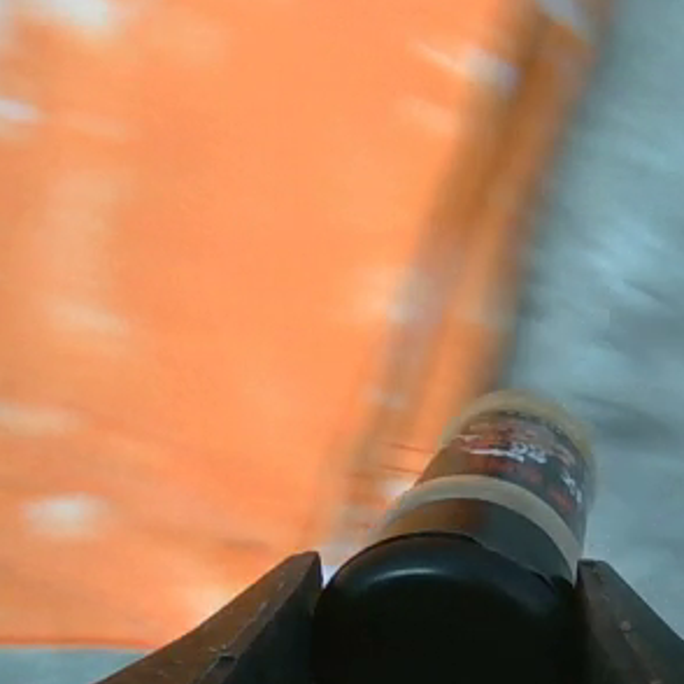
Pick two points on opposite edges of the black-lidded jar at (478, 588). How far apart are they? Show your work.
Actual size: about 3.5 cm
Edge pixels: (331, 581), (573, 594)
Size in pixels = sqrt((573 - 331)^2 + (594 - 581)^2) = 242 px
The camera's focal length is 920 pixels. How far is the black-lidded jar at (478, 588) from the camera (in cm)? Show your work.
Depth = focal length * actual size / size in pixels = 920 * 3.5 / 242 = 13.3 cm
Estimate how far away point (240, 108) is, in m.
0.252
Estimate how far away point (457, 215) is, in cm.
24.5
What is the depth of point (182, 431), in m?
0.273
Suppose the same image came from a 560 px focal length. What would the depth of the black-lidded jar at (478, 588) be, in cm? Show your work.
Depth = focal length * actual size / size in pixels = 560 * 3.5 / 242 = 8.1 cm
